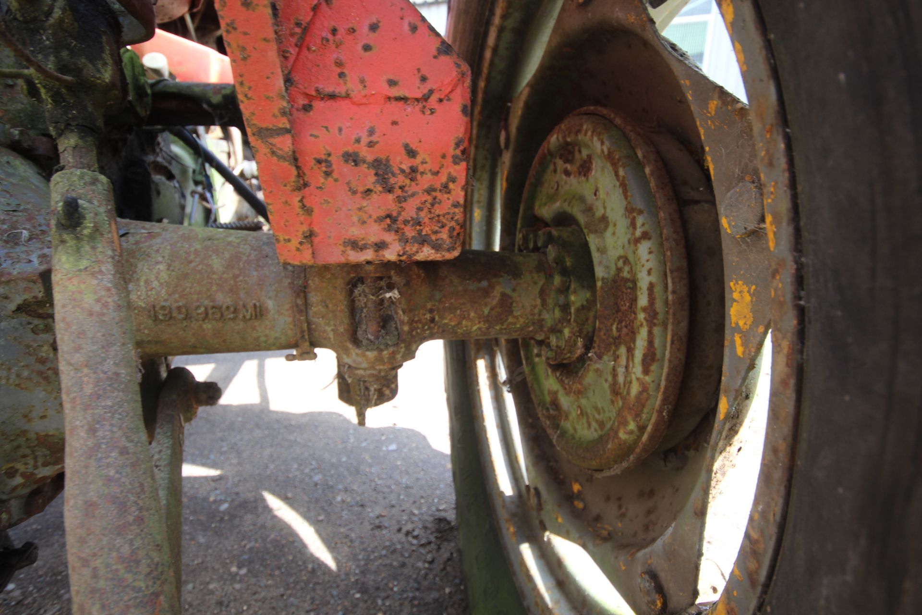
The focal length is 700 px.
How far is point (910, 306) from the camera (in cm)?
41.1
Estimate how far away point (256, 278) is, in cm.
70.6
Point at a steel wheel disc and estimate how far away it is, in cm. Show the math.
Location: (627, 290)
Edge pixels: (605, 111), (619, 470)
Size in the image = sqrt((619 - 605)^2 + (470 - 111)^2) = 359 px
True size: about 35.9 cm
Distance from the camera = focal length * true size / size in the image = 700 * 35.9 / 359 = 70.0 cm
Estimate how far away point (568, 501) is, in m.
0.86
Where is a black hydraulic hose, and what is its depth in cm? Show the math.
Location: (220, 170)
Edge pixels: (173, 126), (268, 214)
Size in the image = sqrt((268 - 173)^2 + (214 - 126)^2) = 129 px
True size: about 23.3 cm
Distance from the camera = focal length * true size / size in the image = 700 * 23.3 / 129 = 126.4 cm
